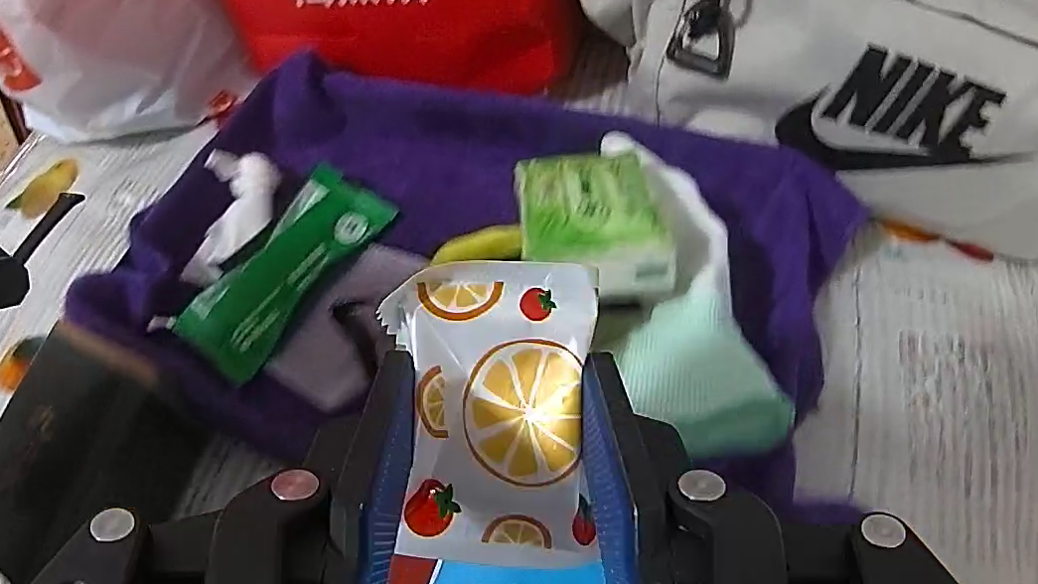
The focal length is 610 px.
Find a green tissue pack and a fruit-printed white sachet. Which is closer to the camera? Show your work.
Green tissue pack: pixel (587, 208), depth ≈ 21.9 cm
Fruit-printed white sachet: pixel (494, 334), depth ≈ 11.6 cm
Compare the depths: 11.6 < 21.9
Answer: fruit-printed white sachet
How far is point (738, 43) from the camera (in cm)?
26.7
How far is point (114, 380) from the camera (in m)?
0.209
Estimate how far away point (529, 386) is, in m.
0.112
